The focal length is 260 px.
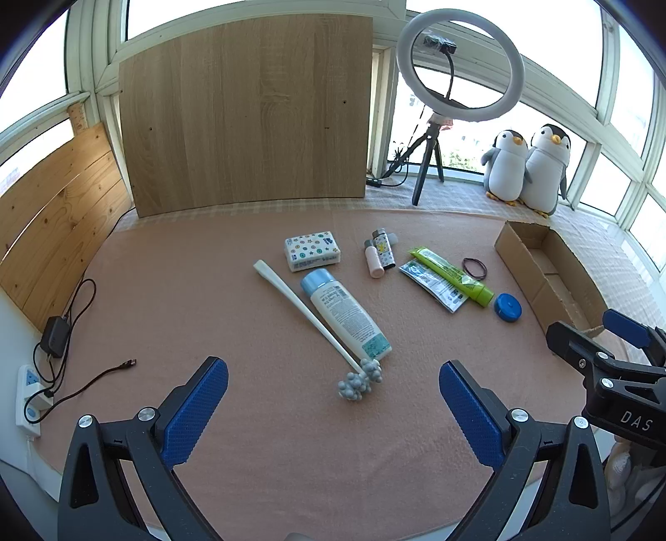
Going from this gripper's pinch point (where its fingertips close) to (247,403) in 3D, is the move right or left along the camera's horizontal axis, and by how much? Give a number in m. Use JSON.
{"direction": "left", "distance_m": 0.095}

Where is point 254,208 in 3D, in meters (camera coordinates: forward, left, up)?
(0.497, 0.167, 0.158)

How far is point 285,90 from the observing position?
378 millimetres

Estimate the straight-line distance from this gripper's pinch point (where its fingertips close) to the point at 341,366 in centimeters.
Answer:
16.4

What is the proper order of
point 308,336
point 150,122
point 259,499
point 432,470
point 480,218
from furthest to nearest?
point 480,218 → point 150,122 → point 308,336 → point 432,470 → point 259,499

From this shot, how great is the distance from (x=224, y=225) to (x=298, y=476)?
1.427 ft

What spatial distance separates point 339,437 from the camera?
22.8cm

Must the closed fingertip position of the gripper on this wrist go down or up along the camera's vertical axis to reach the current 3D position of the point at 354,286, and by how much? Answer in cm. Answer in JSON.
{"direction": "up", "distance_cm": 3.2}

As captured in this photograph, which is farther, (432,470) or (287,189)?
(287,189)

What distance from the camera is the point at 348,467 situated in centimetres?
20.6

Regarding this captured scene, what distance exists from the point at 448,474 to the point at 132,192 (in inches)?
30.45

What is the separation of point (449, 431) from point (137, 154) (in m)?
0.742

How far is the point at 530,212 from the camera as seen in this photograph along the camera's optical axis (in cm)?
58.7

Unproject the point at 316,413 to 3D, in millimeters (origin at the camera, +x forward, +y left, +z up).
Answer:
(245, 19, -136)

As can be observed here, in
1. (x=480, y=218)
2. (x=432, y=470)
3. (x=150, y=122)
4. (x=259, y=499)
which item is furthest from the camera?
(x=480, y=218)

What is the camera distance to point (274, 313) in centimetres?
32.9

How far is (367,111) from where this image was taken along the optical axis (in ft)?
1.374

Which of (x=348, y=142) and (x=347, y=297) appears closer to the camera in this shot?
(x=347, y=297)

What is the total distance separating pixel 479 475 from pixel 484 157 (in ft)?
2.388

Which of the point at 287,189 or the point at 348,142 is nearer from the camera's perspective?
the point at 348,142

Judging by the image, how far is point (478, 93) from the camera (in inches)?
14.02

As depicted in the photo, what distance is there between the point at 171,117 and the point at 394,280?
543mm

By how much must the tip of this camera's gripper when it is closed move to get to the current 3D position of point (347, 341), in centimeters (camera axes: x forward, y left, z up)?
(15.5, -1.5, -3.0)

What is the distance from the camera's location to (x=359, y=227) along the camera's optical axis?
46.0 centimetres

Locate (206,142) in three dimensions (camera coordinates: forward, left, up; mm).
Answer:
(417, 261, 289)

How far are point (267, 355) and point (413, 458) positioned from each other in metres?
0.201

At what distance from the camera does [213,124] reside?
1.302ft
